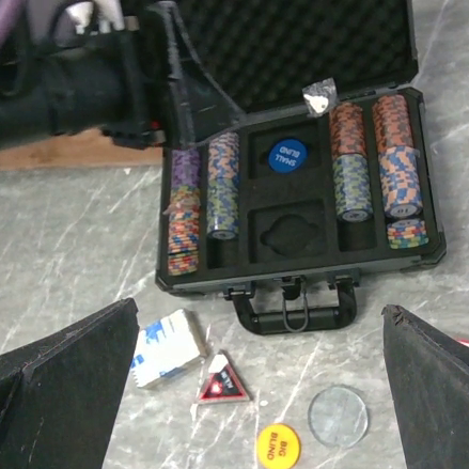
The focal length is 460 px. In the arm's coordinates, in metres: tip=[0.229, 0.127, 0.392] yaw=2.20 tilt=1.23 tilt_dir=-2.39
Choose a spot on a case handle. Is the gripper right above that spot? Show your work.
Case handle: at (326, 317)
Going straight down, the gripper lands at: (391, 385)
Error right in the image ≈ -0.062 m
Error up in the image ≈ 0.073 m
Image right, in the arm's axes = (cos(yaw), sin(yaw)) = (cos(2.20), sin(2.20)) = (-0.589, 0.808)
Image up, in the arm's axes = (-sin(yaw), cos(yaw)) = (-0.808, -0.589)
Move = error right * image right + error up * image up = -0.062 * (-0.589, 0.808) + 0.073 * (-0.808, -0.589) = (-0.022, -0.093) m
New position = tip + move = (0.229, 0.127) + (-0.022, -0.093) = (0.207, 0.034) m
Length of the move = sqrt((-0.022)^2 + (-0.093)^2) = 0.096 m
Lined up (within 0.02 m)? 0.096 >= 0.02, so no
